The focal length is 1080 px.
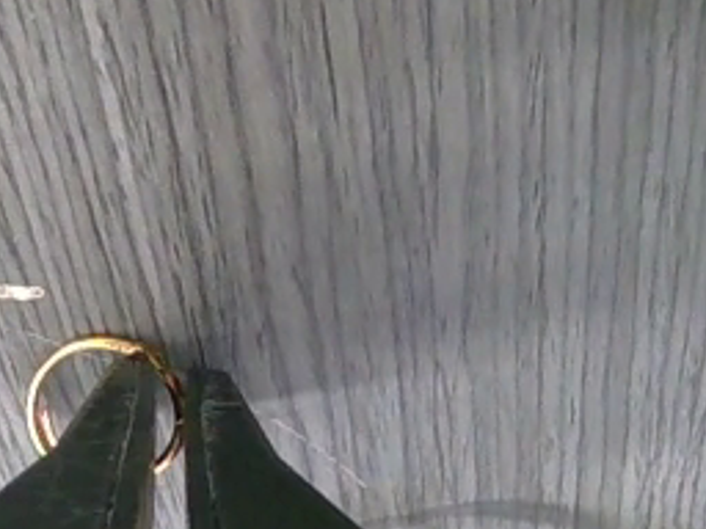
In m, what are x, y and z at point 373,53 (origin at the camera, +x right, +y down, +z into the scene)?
(0.002, -0.023, 0.122)

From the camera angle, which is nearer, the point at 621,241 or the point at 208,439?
the point at 208,439

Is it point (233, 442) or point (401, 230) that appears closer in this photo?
point (233, 442)

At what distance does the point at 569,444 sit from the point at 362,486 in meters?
0.031

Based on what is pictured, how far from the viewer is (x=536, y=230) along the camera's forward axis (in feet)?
0.463

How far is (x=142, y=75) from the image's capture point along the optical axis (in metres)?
0.119

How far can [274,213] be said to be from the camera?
13.4cm

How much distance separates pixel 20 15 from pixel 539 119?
61 millimetres

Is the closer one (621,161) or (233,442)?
(233,442)

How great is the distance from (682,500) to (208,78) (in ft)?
0.352

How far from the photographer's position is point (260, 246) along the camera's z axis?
0.448 feet

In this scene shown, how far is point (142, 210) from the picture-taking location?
0.428ft

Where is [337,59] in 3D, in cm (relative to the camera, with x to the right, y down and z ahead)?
(-0.2, -2.3, 12.1)

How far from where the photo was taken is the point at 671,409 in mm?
166

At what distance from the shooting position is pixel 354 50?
4.77 inches

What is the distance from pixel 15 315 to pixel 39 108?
32 millimetres

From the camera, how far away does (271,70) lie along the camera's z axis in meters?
0.121

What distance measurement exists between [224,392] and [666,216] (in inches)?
2.36

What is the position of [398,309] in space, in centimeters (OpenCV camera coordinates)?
(0.6, 0.6, 14.6)

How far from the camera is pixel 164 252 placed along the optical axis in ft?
0.442
